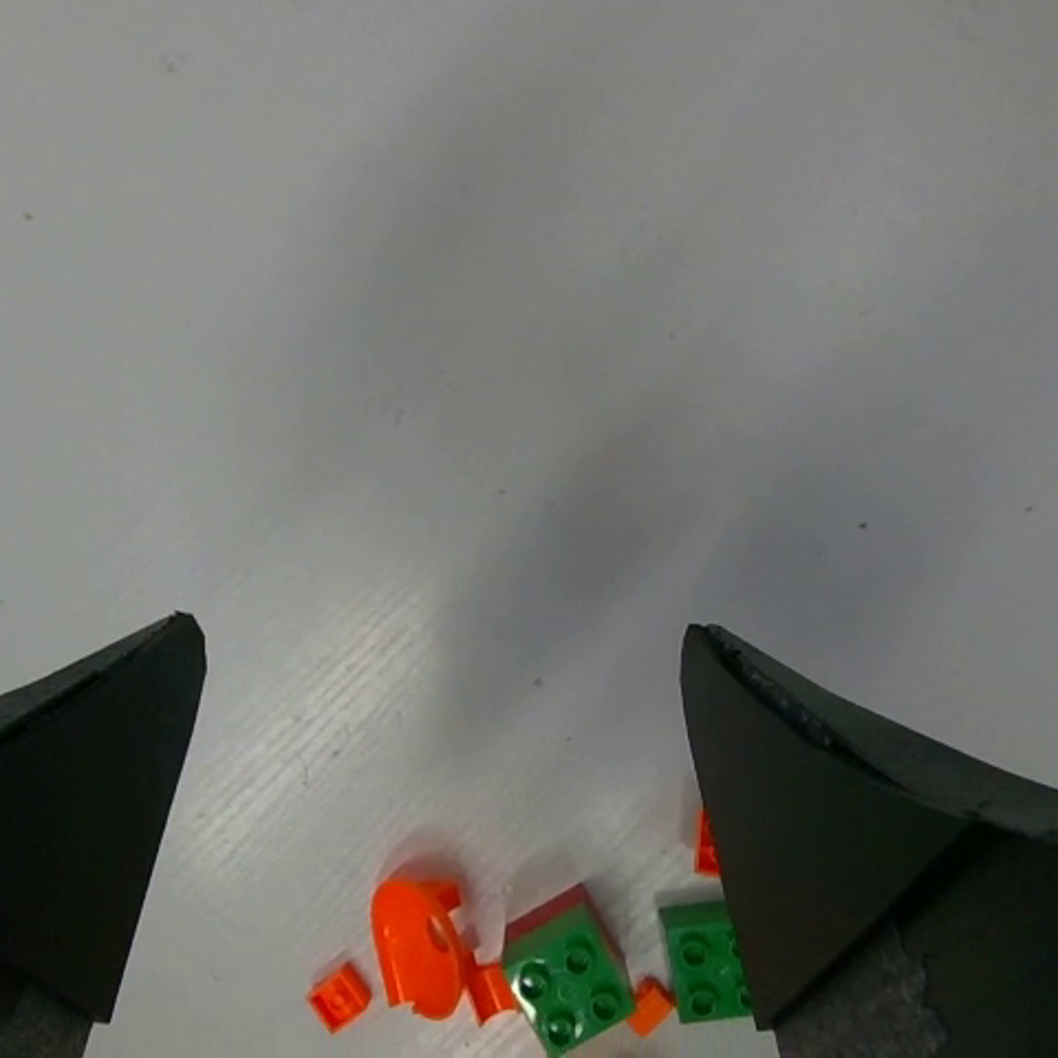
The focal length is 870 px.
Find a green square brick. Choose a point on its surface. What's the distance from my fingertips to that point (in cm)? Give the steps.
Where the fingertips would meet: at (438, 637), depth ~ 14.9 cm
Green square brick: at (567, 979), depth ~ 26.8 cm
Forward = object depth - fingertip depth = 26.8 - 14.9 = 11.9 cm
Right of the fingertips ~ 3.5 cm
Down from the fingertips ~ 12.1 cm
Distance = sqrt(forward**2 + right**2 + down**2) = sqrt(11.9**2 + 3.5**2 + 12.1**2) = 17.3 cm
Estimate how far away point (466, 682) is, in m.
0.314
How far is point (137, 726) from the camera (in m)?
0.122
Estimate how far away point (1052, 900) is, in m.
0.055
